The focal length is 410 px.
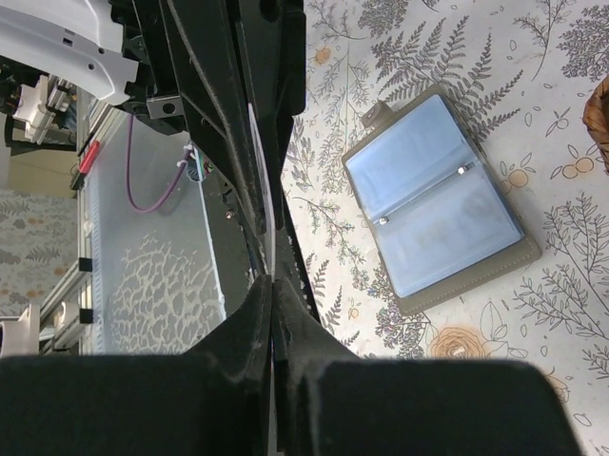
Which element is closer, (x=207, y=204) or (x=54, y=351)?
(x=207, y=204)

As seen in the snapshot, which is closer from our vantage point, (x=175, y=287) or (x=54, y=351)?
(x=175, y=287)

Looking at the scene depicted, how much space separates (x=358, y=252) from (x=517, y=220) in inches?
5.10

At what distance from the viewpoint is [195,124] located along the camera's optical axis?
189 mm

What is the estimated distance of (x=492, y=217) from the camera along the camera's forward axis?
282mm

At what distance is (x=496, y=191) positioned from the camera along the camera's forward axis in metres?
0.29

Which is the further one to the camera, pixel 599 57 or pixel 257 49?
pixel 599 57

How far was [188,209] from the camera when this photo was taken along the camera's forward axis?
566 millimetres

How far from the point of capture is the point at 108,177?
2.638 feet

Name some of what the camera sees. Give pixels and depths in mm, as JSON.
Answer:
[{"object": "card holder", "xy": [431, 200], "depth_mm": 312}]

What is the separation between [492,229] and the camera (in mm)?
280

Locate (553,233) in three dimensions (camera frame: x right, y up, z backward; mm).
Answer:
(155, -3, -267)

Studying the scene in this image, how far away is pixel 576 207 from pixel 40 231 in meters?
2.36

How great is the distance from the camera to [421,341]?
311mm

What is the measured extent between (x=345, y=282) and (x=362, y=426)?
0.34m

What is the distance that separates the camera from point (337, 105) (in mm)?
411

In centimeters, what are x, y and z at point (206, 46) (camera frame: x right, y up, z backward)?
(-3.5, 6.5, -14.4)

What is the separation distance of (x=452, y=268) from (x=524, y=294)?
0.05m
